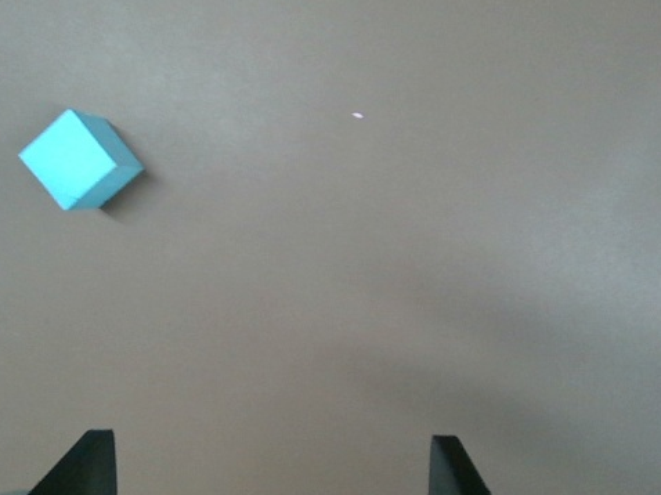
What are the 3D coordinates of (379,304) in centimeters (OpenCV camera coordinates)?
(4.5, 5.4, 50.1)

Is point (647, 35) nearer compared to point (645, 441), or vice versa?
point (647, 35)

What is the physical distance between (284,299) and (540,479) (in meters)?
0.303

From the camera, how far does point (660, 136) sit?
1.586ft

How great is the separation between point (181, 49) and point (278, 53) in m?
0.087

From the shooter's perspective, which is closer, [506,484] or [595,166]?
[595,166]

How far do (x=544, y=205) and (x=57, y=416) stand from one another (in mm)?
508

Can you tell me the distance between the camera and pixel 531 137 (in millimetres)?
484

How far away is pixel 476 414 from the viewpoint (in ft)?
1.680

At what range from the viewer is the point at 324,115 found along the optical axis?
483 mm

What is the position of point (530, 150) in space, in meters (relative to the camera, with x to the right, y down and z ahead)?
(0.177, -0.086, 0.485)

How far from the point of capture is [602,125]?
19.01 inches

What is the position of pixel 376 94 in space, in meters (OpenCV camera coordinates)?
(0.041, -0.135, 0.481)

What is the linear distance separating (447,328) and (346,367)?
101 millimetres

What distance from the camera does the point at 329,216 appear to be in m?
0.492

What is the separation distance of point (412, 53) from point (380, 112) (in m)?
0.058

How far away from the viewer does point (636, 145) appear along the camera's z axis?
48.5 centimetres

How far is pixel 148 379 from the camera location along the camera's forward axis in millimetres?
510

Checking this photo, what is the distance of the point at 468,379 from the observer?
1.669 ft

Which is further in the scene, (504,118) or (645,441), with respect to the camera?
(645,441)

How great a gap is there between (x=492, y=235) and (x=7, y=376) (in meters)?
0.488
